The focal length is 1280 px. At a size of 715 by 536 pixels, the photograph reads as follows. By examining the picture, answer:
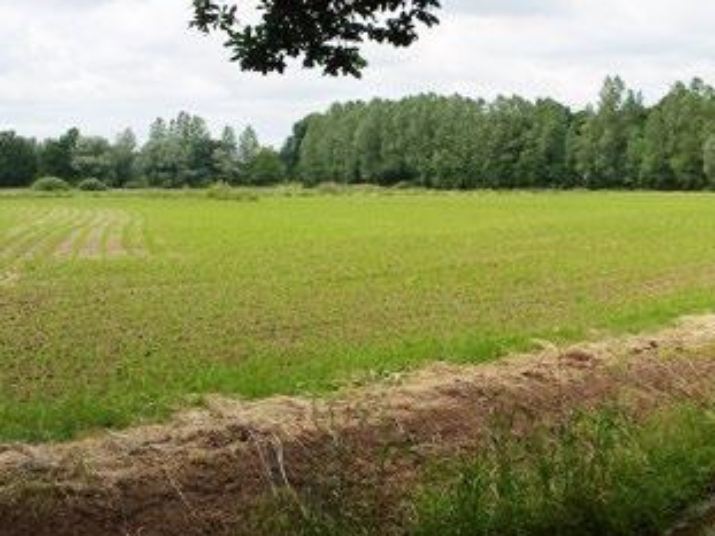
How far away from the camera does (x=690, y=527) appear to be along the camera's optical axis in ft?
43.6

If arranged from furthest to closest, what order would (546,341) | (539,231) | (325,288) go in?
(539,231) → (325,288) → (546,341)

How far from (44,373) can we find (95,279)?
15.2 metres

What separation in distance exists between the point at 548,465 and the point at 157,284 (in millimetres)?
19440

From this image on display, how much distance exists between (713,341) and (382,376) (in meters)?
6.10

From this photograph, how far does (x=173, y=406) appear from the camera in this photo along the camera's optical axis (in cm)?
1378

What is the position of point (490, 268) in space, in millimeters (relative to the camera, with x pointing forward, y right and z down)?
(34758, 3617, 1)

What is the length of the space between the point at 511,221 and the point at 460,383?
46696 millimetres

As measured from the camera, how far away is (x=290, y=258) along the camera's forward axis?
125 feet

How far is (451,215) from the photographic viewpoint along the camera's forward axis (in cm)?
7234

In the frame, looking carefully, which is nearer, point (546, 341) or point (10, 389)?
point (10, 389)

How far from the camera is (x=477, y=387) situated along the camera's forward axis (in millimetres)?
15204

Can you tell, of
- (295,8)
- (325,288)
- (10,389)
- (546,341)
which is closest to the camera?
(295,8)

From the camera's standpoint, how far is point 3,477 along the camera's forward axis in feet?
36.0

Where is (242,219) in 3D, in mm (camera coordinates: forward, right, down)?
(65663, -5906, -2477)

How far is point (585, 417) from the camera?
44.4 ft

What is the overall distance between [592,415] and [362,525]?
439 centimetres

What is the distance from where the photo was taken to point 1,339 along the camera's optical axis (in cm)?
2012

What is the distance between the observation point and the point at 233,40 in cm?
1064

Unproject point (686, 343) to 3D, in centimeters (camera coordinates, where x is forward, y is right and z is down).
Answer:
(1909, 489, 113)

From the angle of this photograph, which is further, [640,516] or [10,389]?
[10,389]

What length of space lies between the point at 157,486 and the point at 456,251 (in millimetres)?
30492

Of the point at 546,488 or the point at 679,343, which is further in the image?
the point at 679,343
